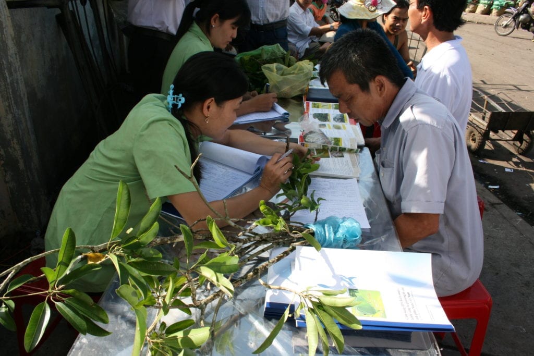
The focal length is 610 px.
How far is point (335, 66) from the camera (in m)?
1.874
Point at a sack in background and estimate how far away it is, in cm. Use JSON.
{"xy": [288, 78], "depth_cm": 271.9}
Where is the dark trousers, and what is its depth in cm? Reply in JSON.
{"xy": [148, 61], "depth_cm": 336.8}
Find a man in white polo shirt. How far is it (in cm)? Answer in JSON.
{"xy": [413, 157], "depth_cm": 173.2}
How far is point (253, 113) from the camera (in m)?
2.496
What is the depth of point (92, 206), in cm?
175.1
